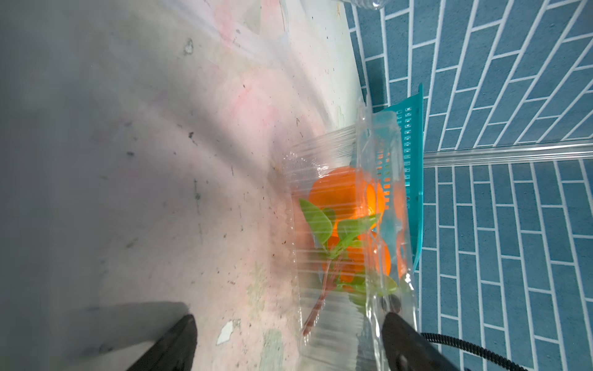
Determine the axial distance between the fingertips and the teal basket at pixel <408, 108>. About 0.295 m, forward only.
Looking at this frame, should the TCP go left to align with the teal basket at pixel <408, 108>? Nope
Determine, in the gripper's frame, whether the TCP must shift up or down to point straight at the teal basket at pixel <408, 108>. Move the gripper up.
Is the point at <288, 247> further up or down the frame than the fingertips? The point at <288, 247> is further up in the frame.
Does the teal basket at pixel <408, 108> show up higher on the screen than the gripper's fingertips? Yep.
